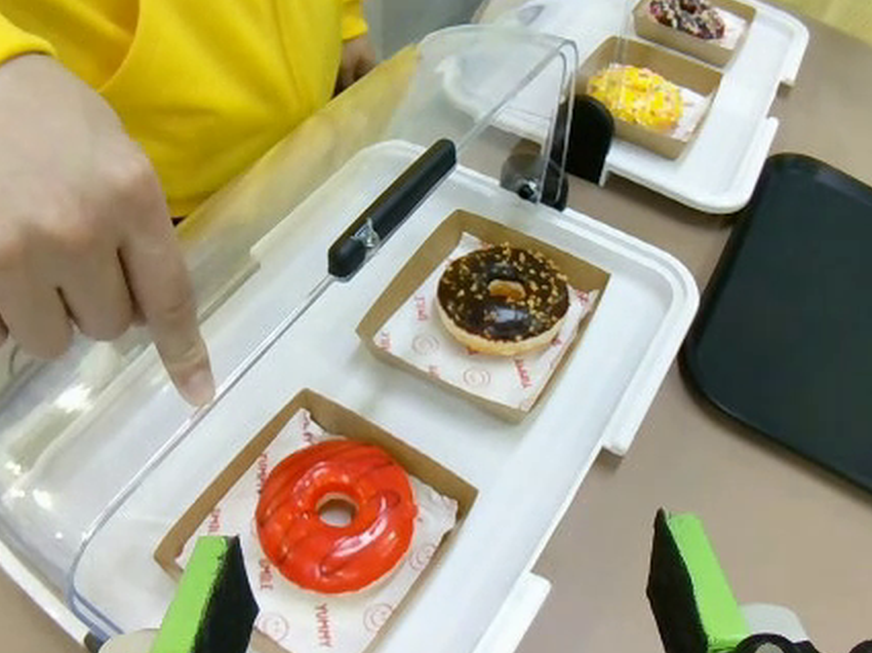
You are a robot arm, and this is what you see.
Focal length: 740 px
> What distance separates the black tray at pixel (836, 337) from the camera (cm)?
52.9 cm
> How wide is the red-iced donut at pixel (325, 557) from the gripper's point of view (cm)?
8.8 cm
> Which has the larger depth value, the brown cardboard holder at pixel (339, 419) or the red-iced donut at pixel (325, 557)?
the brown cardboard holder
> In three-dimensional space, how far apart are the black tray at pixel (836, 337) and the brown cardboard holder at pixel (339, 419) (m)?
0.401 m
